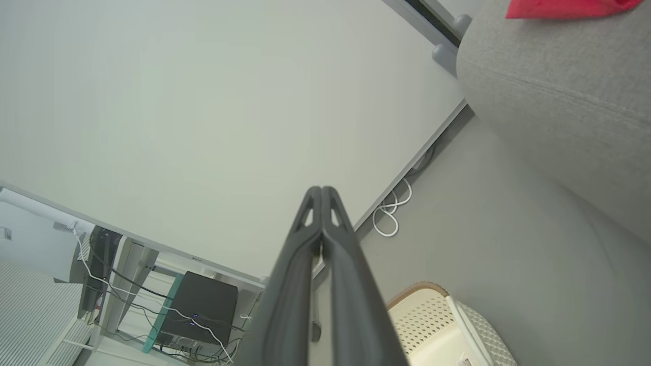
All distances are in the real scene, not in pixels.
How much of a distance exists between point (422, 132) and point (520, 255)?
389 mm

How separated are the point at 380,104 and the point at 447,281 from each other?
1.535 ft

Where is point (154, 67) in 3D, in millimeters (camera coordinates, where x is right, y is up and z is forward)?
(-396, 268, 574)

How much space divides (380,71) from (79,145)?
827 mm

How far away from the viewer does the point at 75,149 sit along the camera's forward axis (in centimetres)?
65.5

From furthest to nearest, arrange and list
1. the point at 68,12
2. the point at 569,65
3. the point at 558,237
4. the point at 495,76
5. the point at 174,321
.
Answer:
the point at 174,321, the point at 68,12, the point at 558,237, the point at 495,76, the point at 569,65

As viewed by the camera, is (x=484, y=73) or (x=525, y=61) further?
(x=484, y=73)

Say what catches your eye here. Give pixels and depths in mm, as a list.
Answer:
- seat (549, 86): 204 mm

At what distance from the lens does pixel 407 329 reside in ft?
1.686

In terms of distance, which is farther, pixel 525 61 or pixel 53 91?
pixel 53 91

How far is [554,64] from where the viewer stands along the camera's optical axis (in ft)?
0.653

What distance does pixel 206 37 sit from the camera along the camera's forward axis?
552mm

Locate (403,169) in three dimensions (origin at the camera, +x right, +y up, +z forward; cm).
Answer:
(24.8, 3.8, 76.8)

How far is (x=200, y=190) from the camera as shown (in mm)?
750

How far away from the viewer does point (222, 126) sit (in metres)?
0.657

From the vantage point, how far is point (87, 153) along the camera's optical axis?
66.4 centimetres

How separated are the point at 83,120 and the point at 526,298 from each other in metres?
1.063

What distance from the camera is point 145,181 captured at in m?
0.721
